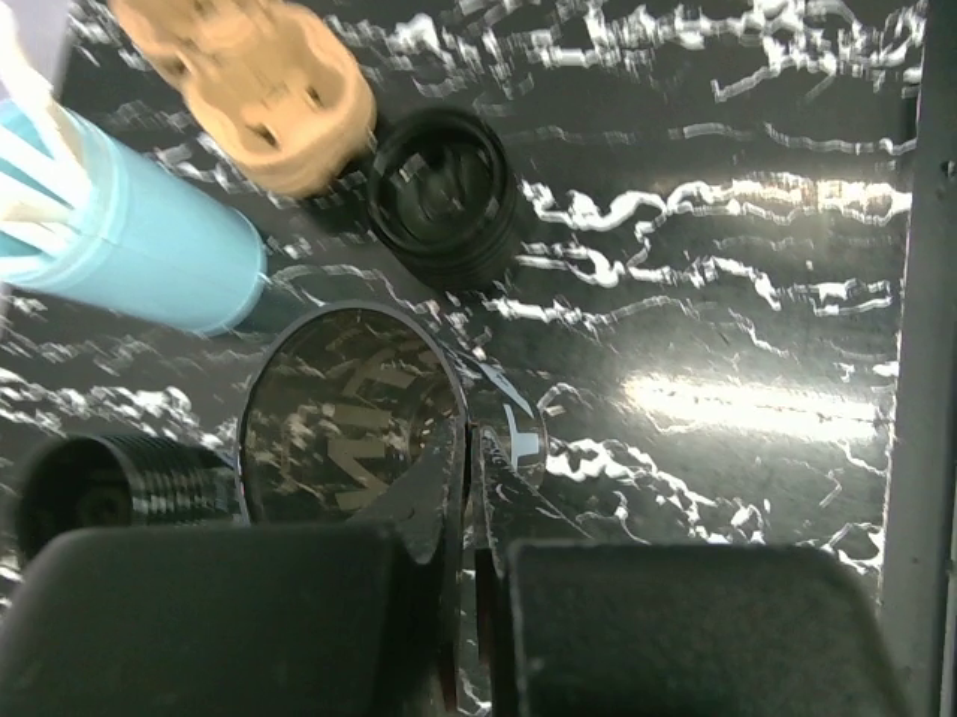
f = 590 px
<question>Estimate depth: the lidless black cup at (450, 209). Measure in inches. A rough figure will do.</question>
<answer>Approximately 14 in.</answer>
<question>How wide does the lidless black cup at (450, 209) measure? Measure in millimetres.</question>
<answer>86 mm, roughly.</answer>
